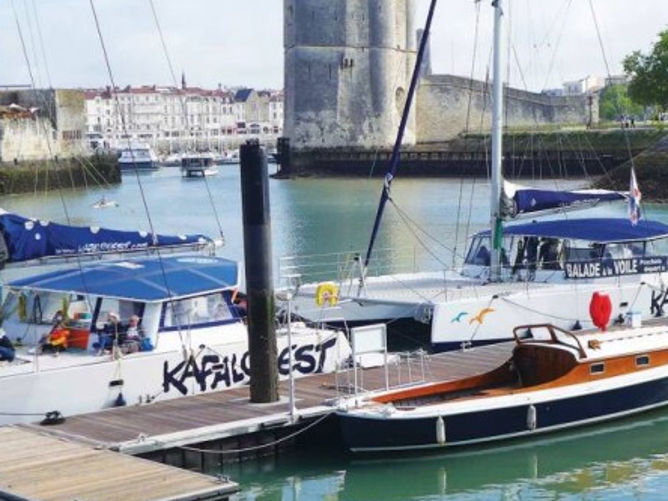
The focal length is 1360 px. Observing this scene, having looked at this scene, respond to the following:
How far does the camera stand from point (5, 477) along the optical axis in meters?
13.3

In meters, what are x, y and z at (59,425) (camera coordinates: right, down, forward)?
(-3.06, 1.94, 15.28)

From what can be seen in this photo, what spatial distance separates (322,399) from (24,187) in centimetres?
5872

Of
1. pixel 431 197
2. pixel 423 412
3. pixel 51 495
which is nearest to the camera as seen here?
pixel 51 495

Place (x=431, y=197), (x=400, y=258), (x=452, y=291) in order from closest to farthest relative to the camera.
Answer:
(x=452, y=291)
(x=400, y=258)
(x=431, y=197)

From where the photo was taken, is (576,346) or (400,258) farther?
(400,258)

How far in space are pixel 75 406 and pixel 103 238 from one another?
10.2ft

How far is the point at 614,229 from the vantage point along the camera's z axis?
73.4 ft

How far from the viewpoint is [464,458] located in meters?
15.5

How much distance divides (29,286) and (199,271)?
2128 millimetres

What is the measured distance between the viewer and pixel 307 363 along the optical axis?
58.0 feet

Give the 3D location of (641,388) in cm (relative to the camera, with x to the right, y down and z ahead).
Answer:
(387, 174, 1704)

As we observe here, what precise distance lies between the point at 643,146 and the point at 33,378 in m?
54.4

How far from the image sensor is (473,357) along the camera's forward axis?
18.4 meters

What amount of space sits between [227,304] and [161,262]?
110cm

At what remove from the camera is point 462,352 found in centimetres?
1885

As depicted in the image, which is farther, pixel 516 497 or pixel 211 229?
pixel 211 229

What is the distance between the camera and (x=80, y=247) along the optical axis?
17825 mm

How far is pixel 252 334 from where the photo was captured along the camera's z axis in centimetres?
1595

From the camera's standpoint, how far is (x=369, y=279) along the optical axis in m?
23.1

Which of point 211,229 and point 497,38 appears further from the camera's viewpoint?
point 211,229

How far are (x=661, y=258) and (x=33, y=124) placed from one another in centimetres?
6107

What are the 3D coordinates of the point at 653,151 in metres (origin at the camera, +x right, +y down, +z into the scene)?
(14.22, -4.42, 60.17)
